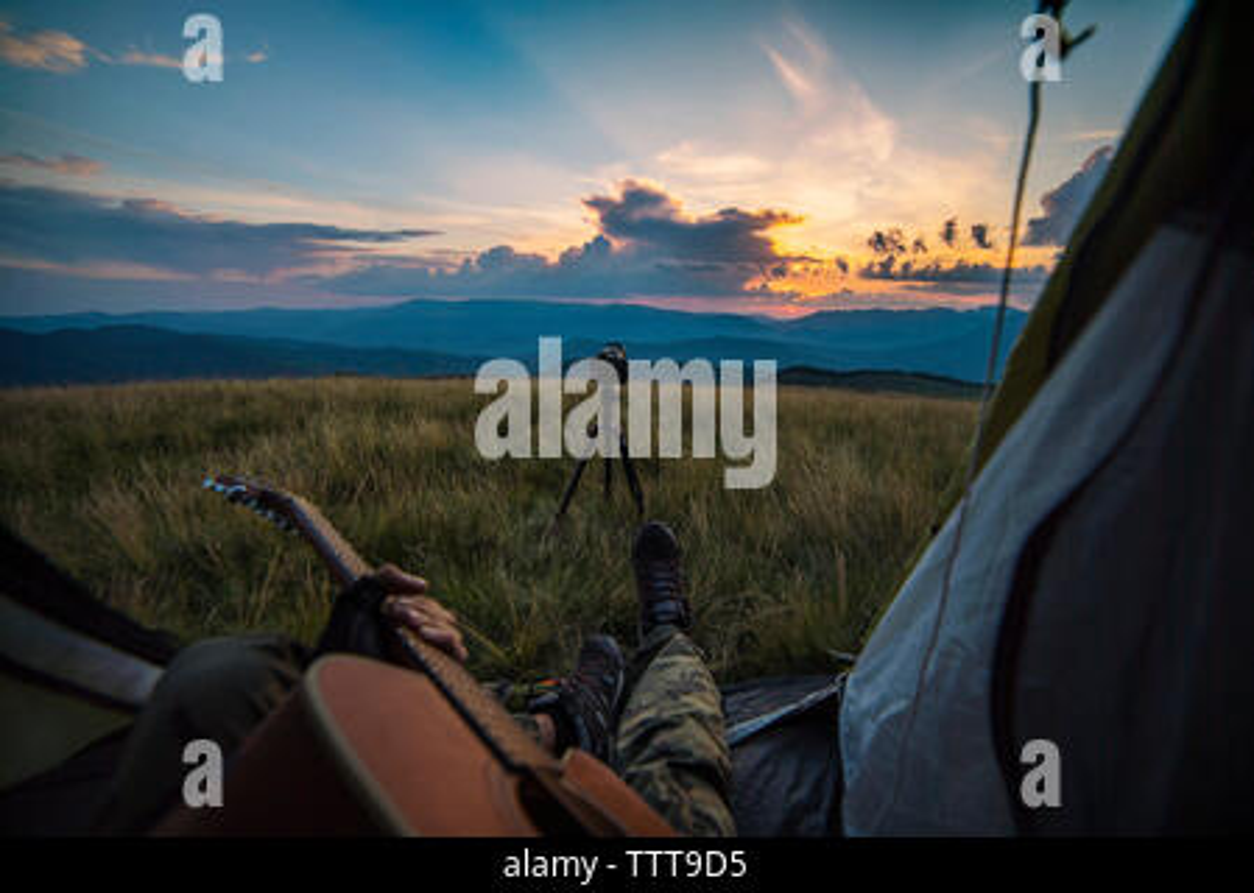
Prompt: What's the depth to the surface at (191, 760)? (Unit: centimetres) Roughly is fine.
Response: 78 cm

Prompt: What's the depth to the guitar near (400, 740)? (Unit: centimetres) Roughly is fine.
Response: 66 cm

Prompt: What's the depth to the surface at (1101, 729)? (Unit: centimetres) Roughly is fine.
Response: 77 cm

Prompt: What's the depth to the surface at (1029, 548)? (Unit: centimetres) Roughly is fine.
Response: 79 cm

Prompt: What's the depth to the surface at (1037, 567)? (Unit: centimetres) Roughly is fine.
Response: 78 cm

